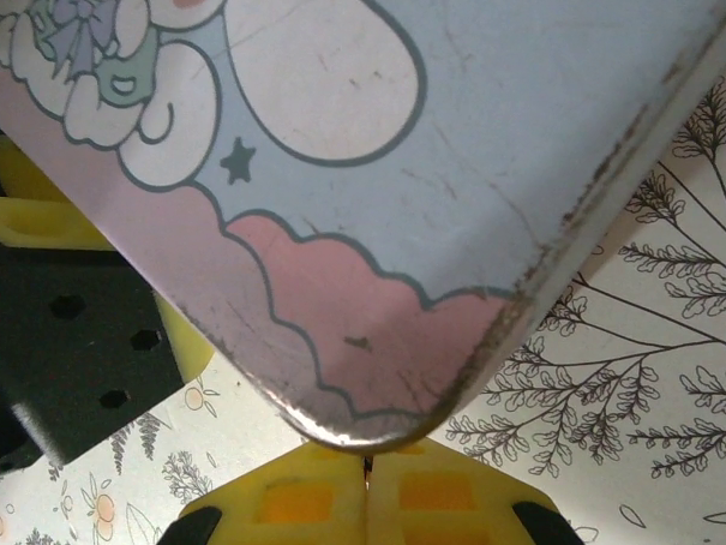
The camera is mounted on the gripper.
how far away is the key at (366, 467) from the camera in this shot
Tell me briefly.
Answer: 74 mm.
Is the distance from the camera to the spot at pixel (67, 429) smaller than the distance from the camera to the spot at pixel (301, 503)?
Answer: no
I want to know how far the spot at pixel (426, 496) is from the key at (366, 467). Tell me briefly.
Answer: approx 10 mm
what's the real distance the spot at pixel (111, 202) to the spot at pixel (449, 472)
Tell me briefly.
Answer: Just about 66 mm.
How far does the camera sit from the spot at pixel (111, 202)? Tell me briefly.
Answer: That's 71 mm.
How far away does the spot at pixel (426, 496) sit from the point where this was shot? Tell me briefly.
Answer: It's roughly 73 mm from the lens.
